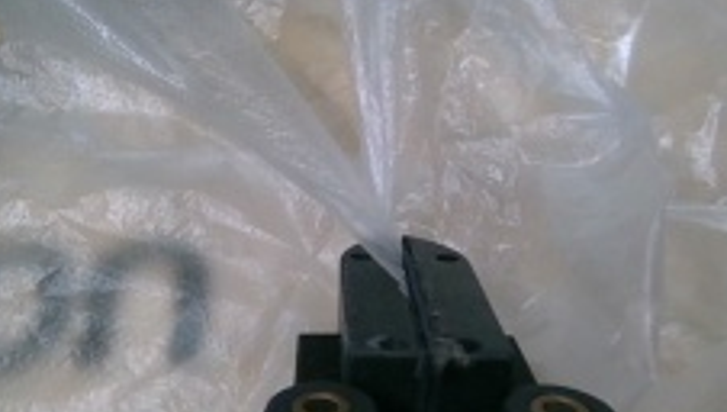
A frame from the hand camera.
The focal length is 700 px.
[INFO] lens-to-point at (387,159) distance: 5.0 in.
[INFO] the point at (149,114) depth: 5.3 in.
[INFO] the point at (149,114) distance from the point at (535,24): 3.0 in.
[INFO] farther from viewpoint the point at (62,239) vs the point at (644,317): The point at (62,239).
